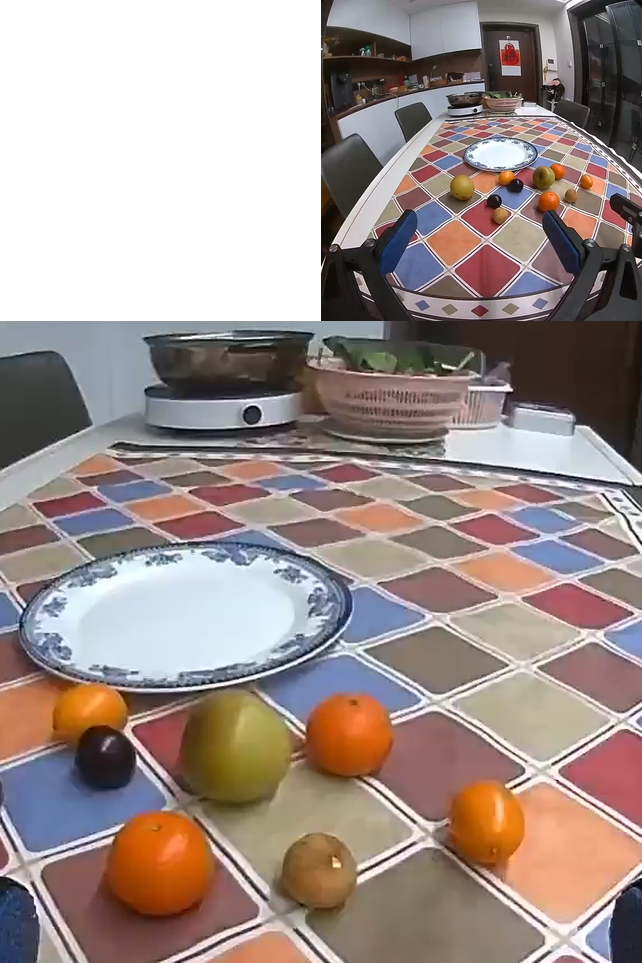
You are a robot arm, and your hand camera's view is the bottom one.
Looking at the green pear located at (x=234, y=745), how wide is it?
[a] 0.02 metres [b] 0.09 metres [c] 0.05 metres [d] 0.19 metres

[c]

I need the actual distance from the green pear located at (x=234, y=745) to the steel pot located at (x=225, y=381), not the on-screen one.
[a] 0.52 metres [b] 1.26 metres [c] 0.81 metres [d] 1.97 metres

[c]

